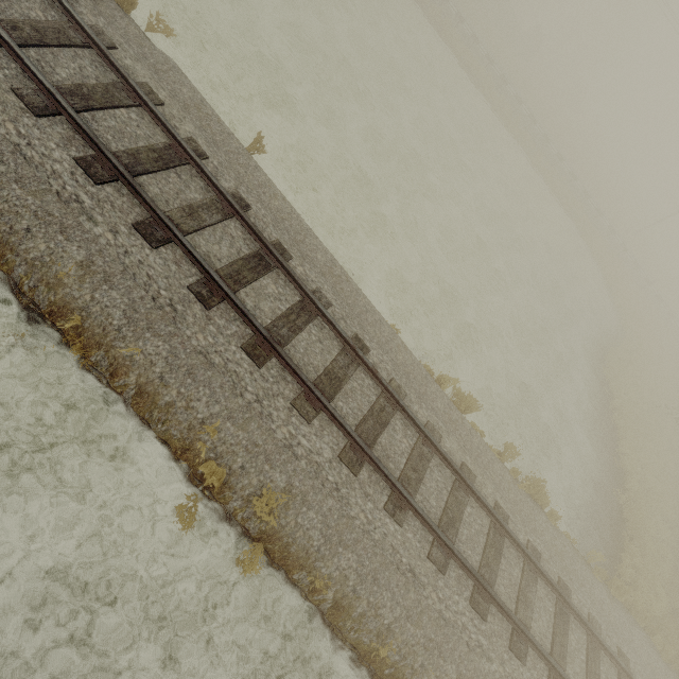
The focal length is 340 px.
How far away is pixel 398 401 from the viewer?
7.76m

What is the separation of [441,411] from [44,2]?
12241 mm

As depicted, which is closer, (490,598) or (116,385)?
(116,385)

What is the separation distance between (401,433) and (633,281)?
3355cm

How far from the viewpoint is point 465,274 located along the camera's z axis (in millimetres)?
14711

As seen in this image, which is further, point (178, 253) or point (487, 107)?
point (487, 107)

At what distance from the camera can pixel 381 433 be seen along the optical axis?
289 inches

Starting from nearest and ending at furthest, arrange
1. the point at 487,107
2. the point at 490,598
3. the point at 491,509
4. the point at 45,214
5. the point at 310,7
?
1. the point at 45,214
2. the point at 490,598
3. the point at 491,509
4. the point at 310,7
5. the point at 487,107

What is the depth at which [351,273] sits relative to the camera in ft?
35.2

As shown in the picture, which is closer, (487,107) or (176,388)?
(176,388)

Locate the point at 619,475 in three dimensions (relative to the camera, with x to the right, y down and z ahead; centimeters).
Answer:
(1233, 601, 1498)

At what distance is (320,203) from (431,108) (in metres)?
13.9

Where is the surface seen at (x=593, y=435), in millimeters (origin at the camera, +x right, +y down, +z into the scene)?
(11349, 4289, 15164)

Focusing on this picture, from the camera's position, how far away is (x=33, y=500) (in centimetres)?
491

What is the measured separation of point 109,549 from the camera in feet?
16.9

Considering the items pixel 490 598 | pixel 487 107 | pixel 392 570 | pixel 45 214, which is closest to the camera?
pixel 45 214

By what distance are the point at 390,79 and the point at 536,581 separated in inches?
879

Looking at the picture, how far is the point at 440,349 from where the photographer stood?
11.7 metres

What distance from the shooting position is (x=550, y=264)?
827 inches

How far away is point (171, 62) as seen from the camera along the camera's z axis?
27.2ft

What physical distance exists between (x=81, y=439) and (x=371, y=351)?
5.78 m

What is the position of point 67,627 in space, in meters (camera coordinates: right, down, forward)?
(-3.69, 3.90, 4.60)
